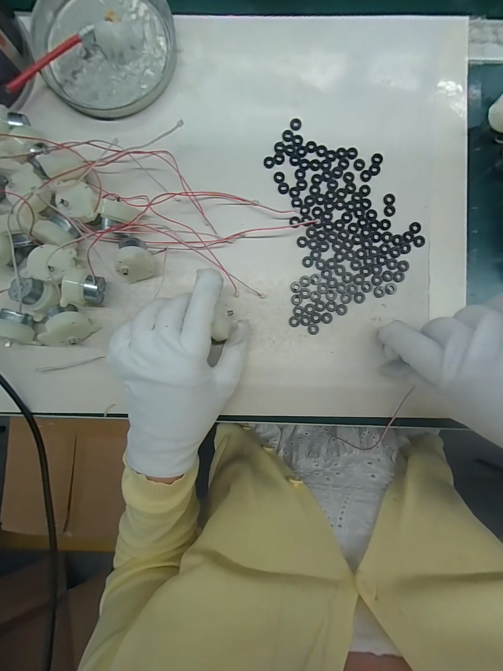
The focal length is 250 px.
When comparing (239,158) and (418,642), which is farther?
(239,158)

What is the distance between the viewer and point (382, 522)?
192 millimetres

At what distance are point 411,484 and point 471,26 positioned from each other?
0.435 metres

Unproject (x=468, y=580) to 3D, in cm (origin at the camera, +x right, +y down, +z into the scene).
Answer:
(13.5, 15.2, 15.5)

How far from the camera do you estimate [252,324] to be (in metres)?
0.241

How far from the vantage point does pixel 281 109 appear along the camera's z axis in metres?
0.240

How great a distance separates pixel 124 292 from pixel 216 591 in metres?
0.243

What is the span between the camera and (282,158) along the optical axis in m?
0.240

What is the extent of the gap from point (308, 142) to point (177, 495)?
1.149ft

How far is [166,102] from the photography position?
24.3 cm

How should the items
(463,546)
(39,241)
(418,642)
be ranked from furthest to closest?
(39,241)
(463,546)
(418,642)

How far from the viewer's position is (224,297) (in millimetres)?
241

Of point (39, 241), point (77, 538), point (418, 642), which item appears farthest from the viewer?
point (77, 538)

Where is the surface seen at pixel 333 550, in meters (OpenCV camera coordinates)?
(0.058, 0.153, 0.178)

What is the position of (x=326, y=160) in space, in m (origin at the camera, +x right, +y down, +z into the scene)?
(0.072, -0.168, 0.240)

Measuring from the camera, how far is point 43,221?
0.214 m

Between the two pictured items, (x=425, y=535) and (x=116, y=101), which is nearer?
(x=425, y=535)

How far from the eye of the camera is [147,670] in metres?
0.138

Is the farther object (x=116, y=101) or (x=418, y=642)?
(x=116, y=101)

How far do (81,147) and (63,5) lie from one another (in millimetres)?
157

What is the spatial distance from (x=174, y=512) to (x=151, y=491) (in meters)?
0.063

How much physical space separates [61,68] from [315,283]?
321 mm

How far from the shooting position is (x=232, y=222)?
9.48 inches
